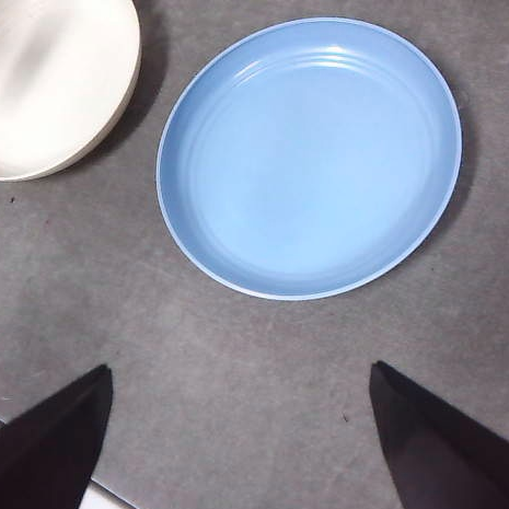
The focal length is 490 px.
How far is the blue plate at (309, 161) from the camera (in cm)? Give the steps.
Real size: about 20.1 cm
Opposite edges: (158, 159), (460, 159)
Size in pixels = 460 - 158 = 302 px
Depth = focal length * real size / size in pixels = 490 * 20.1 / 302 = 32.6 cm
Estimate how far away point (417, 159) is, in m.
0.32
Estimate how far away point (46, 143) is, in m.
0.41
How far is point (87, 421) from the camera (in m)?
0.10
